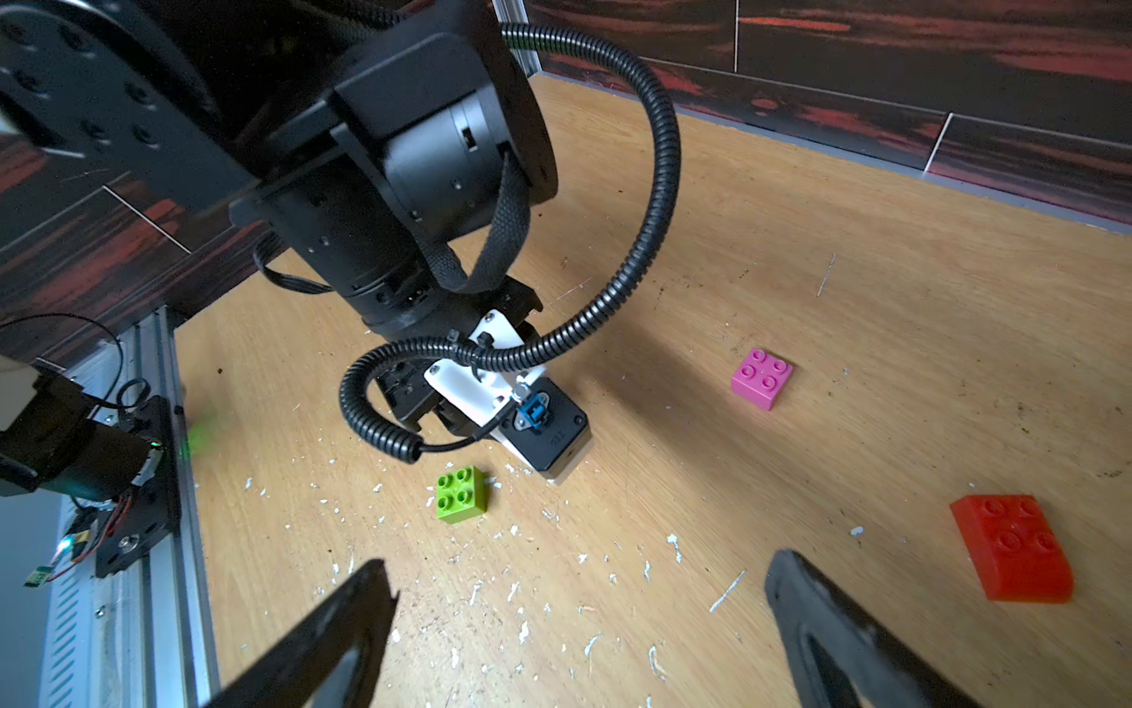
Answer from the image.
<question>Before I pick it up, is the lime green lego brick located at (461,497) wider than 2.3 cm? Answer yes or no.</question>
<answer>yes</answer>
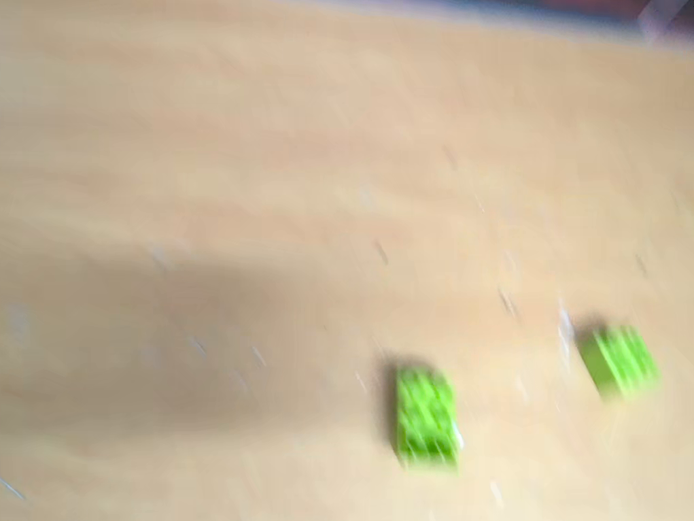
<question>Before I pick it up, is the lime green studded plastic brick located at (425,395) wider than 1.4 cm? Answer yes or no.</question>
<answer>yes</answer>
